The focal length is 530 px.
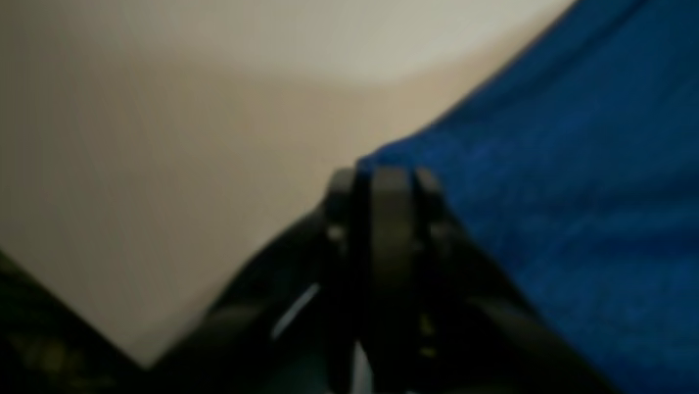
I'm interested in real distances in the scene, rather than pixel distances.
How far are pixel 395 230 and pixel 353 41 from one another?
0.401ft

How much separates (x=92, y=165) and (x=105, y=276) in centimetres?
4.5

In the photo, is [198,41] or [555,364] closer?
[555,364]

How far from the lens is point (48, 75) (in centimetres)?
22.6

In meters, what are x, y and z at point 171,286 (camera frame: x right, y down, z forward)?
(-0.062, 0.032, 0.189)

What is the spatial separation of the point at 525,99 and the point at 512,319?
0.127 metres

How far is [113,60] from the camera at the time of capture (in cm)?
22.3

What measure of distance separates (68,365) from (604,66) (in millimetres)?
213

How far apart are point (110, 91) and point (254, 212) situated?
0.081 meters

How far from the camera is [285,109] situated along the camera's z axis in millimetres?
202

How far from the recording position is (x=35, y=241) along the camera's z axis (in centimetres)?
20.5

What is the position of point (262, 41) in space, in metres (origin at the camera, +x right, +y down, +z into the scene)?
(-0.033, -0.060, 0.213)

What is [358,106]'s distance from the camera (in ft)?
0.644

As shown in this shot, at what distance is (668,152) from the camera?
0.172 meters

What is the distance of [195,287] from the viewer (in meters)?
0.187

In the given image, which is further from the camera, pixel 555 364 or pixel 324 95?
pixel 324 95

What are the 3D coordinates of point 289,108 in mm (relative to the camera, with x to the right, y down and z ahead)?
(-22, -32, 202)

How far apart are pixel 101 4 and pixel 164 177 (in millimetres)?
86

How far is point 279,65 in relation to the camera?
0.208 metres

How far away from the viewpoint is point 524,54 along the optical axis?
18.7 centimetres

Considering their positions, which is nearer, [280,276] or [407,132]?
[280,276]
